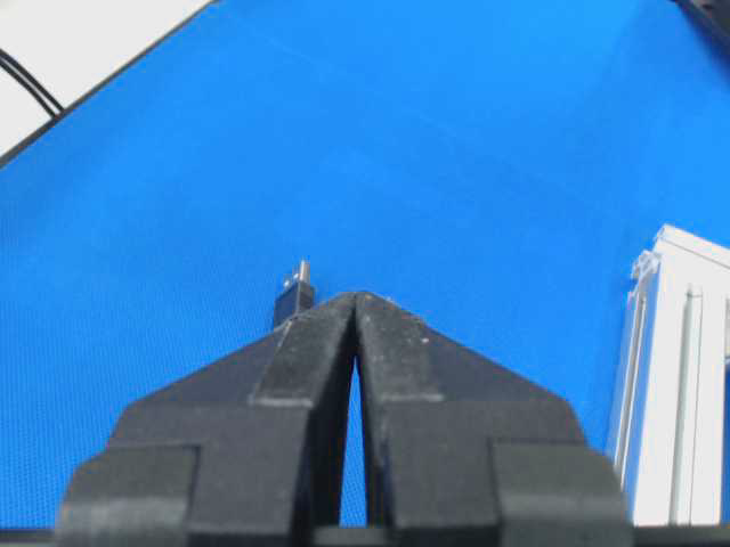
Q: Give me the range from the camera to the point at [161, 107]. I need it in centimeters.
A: 34.3 centimeters
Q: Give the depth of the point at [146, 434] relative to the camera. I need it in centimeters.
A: 8.3 centimeters
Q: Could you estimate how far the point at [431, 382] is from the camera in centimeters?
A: 10.1 centimeters
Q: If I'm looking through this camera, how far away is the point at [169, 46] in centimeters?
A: 37.5 centimeters
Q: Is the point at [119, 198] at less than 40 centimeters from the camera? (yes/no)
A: yes
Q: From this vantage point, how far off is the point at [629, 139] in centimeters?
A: 41.0 centimeters
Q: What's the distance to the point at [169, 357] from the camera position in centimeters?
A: 25.9 centimeters
